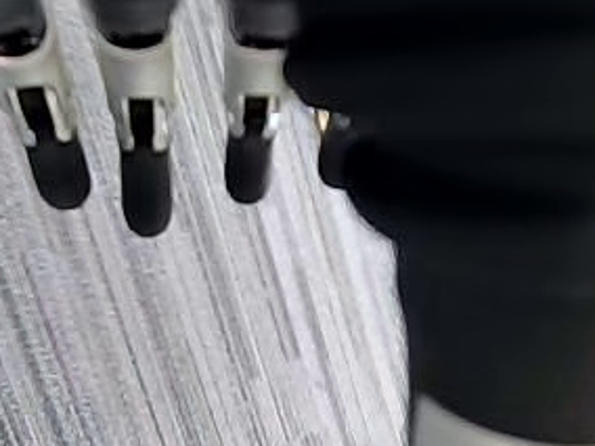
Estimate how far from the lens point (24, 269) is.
56 centimeters
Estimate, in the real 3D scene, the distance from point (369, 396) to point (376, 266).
16 centimeters
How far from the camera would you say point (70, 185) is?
16 centimeters
